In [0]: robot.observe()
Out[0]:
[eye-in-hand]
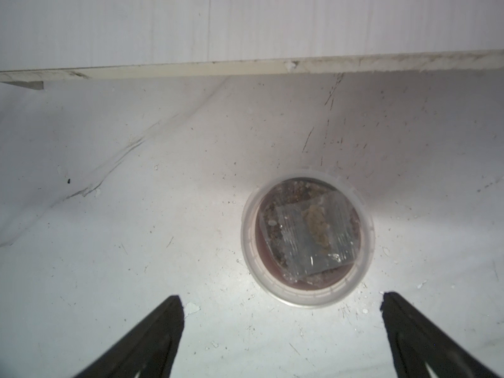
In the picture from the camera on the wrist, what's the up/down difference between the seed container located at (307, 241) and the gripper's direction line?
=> up 1.2 cm
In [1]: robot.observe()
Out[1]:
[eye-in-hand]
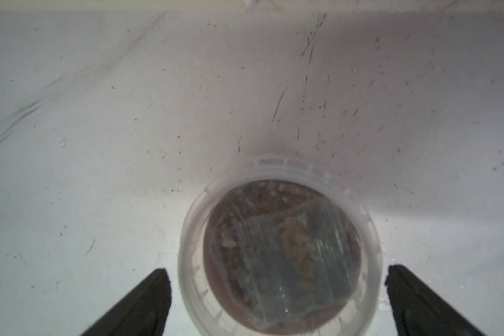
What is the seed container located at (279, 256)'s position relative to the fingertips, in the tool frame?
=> right 0.0 cm, up 1.8 cm and back 0.5 cm
